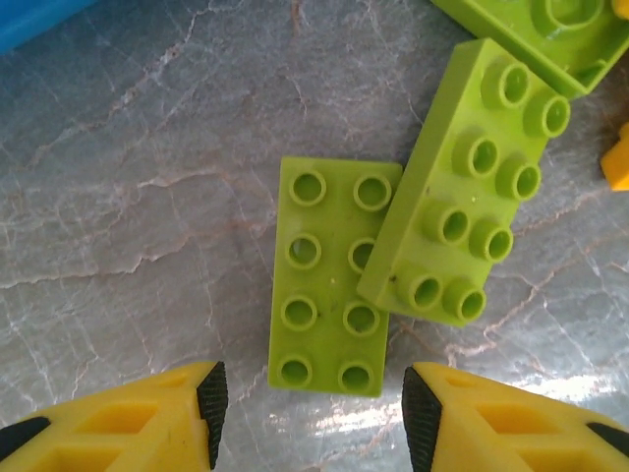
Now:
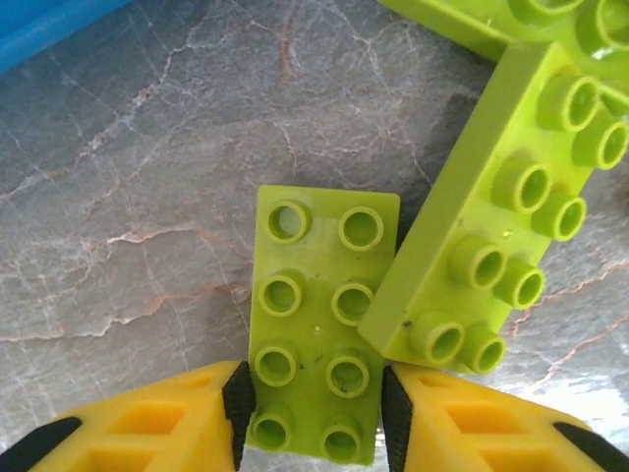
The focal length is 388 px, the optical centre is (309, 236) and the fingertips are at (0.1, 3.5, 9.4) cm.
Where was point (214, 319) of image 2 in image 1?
[234, 254]
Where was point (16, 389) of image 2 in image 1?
[55, 323]
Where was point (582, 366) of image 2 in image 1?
[560, 287]
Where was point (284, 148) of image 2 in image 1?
[295, 99]
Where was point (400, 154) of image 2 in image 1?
[398, 102]
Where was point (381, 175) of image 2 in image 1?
[381, 121]
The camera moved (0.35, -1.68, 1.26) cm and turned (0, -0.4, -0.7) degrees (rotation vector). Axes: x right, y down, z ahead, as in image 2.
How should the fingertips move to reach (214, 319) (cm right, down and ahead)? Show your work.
In image 1: (234, 254)
Lens distortion: small
Corrected for the turn = (234, 254) rotated by (0, 0.4, 0.7) degrees = (237, 253)
Parallax in y = 253 − 319 = -66 px
Pixels from centre = 253 − 236 = 17 px
Depth = (focal length × move down − pixels from centre × move ahead) ÷ parallax = (388 × (-1.68) − 17 × 1.26) ÷ (-66) = (-651.84 − 21.42) ÷ (-66) = -673.26 ÷ (-66) = 10.2 cm
Right of the camera = (x − centre x) × depth ÷ focal length = (214 − 309) × 10.2 ÷ 388 = -2.5 cm
Down from the camera = (y − centre y) × depth ÷ focal length = (319 − 236) × 10.2 ÷ 388 = 2.2 cm
From the fingertips = (right, down, depth) − fingertips = (-2.5, 2.2, 10.2) − (0.1, 3.5, 9.4) = (-2.6, -1.3, 0.8) cm
Is that point where the fingertips would close? maybe
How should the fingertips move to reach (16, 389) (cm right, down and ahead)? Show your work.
In image 1: (55, 323)
Lens distortion: small
Corrected for the turn = (55, 323) rotated by (0, 0.4, 0.7) degrees = (58, 320)
Parallax in y = 320 − 389 = -69 px
Pixels from centre = 320 − 236 = 84 px
Depth = (focal length × move down − pixels from centre × move ahead) ÷ parallax = (388 × (-1.68) − 84 × 1.26) ÷ (-69) = (-651.84 − 105.84) ÷ (-69) = -757.68 ÷ (-69) = 11.0 cm
Right of the camera = (x − centre x) × depth ÷ focal length = (16 − 309) × 11.0 ÷ 388 = -8.3 cm
Down from the camera = (y − centre y) × depth ÷ focal length = (389 − 236) × 11.0 ÷ 388 = 4.3 cm
From the fingertips = (right, down, depth) − fingertips = (-8.3, 4.3, 11.0) − (0.1, 3.5, 9.4) = (-8.4, 0.8, 1.6) cm
Is that point where the fingertips would close? no
